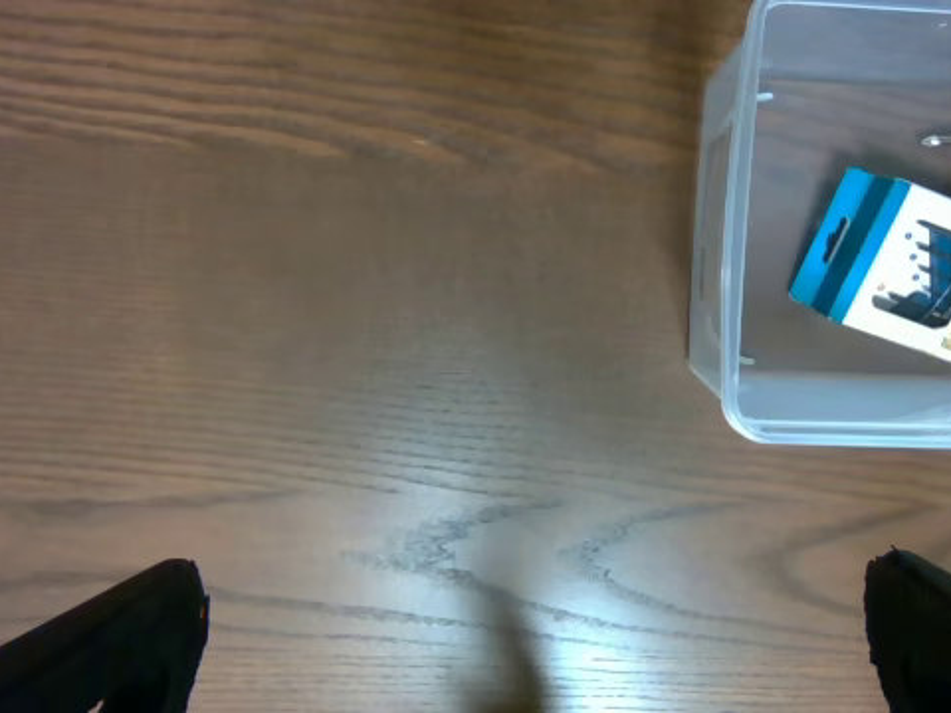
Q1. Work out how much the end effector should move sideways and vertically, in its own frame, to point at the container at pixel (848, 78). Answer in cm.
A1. right by 15.9 centimeters, up by 5.6 centimeters

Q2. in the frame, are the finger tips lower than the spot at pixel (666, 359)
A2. yes

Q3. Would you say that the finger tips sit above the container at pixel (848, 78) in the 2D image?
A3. no

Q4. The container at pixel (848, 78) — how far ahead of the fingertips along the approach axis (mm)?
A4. ~308 millimeters

